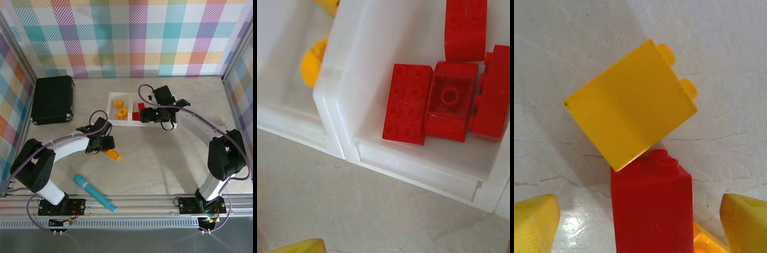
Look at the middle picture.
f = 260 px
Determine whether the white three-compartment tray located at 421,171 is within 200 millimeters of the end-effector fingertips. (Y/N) Y
